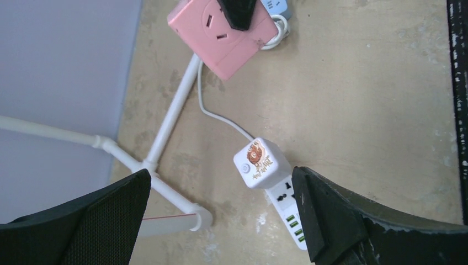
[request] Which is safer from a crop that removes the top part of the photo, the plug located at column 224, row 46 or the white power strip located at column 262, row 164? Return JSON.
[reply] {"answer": "the white power strip"}
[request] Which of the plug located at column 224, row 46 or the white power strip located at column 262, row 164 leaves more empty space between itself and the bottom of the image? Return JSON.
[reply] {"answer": "the plug"}
